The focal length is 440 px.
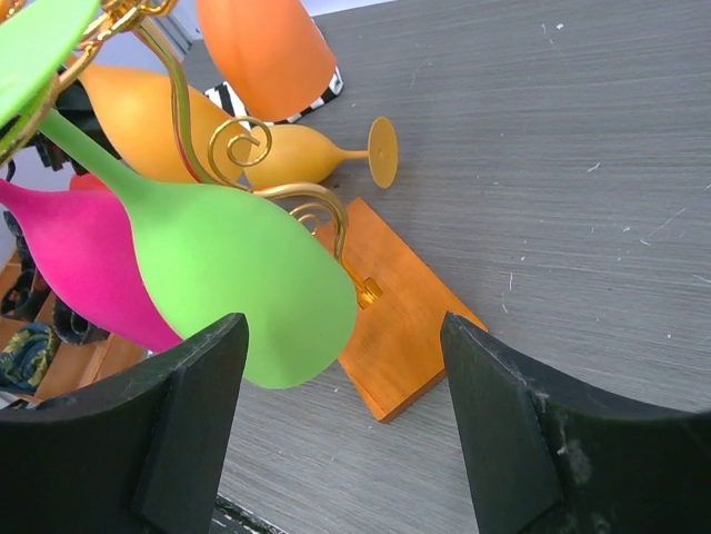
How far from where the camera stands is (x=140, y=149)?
0.300 meters

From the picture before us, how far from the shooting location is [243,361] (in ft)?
0.480

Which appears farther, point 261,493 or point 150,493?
point 261,493

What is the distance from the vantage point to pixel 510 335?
14.56 inches

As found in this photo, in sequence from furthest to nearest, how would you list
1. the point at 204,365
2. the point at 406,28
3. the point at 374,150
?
the point at 406,28
the point at 374,150
the point at 204,365

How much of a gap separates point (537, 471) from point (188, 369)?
2.87 inches

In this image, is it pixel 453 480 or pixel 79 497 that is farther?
pixel 453 480

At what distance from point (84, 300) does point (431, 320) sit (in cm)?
26.4

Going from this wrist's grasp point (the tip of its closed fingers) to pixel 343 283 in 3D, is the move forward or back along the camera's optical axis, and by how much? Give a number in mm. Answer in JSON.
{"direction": "forward", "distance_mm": 63}

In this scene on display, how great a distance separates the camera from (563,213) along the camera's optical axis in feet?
1.306

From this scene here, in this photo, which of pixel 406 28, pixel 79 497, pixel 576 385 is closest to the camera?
pixel 79 497

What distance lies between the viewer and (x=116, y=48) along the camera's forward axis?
2.676 ft

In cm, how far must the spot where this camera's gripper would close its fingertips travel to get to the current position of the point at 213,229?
6.2

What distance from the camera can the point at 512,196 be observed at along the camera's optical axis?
1.404 ft

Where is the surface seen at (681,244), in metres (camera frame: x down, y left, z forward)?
(-0.022, -0.266, 0.345)

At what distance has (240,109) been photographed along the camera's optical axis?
68.4cm

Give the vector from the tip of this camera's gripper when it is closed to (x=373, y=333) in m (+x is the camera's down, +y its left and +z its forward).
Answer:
(0.038, -0.024, 0.252)

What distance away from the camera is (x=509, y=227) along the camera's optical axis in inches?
16.33

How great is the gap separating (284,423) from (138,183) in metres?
0.319

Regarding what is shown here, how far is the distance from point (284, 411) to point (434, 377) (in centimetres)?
15.6

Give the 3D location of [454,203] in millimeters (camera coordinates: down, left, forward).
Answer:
(-71, -109, 452)

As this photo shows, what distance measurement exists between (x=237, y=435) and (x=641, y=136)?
48.2 cm

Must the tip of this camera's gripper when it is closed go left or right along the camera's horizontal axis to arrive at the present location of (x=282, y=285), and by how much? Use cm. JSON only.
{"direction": "left", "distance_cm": 2.5}

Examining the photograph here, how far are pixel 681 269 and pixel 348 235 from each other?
0.963 feet

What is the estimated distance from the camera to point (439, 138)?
501 millimetres

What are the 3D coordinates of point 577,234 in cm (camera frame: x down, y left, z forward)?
(-3.4, -20.2, 38.4)
